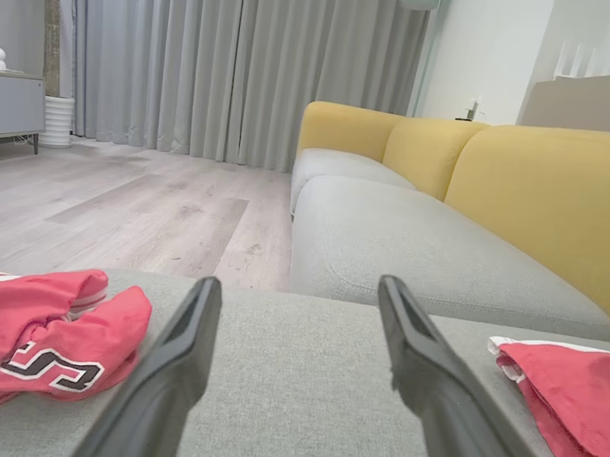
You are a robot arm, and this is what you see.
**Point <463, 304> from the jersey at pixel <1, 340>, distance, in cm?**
61.9

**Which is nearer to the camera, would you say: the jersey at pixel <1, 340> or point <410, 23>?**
jersey at pixel <1, 340>

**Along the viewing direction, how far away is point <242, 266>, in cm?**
149.4

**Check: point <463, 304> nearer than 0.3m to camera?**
no

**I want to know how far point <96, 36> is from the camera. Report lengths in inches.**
137.0

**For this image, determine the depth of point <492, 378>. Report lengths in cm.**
35.0

